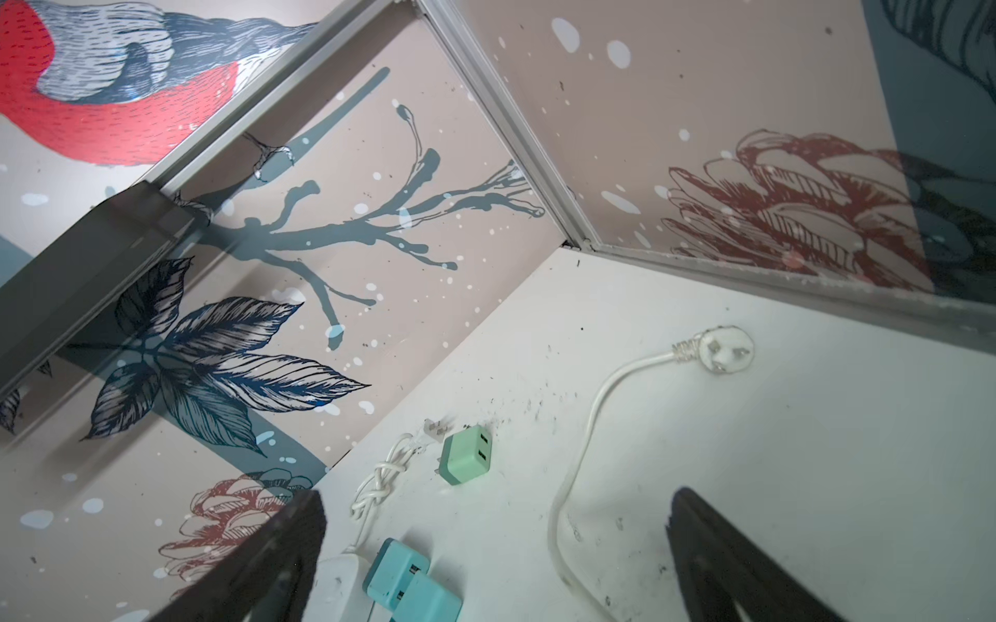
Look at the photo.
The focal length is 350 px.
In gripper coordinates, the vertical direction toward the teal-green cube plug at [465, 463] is down.
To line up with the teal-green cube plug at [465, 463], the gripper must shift left.
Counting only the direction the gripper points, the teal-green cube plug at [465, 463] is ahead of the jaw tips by 0.17 metres.
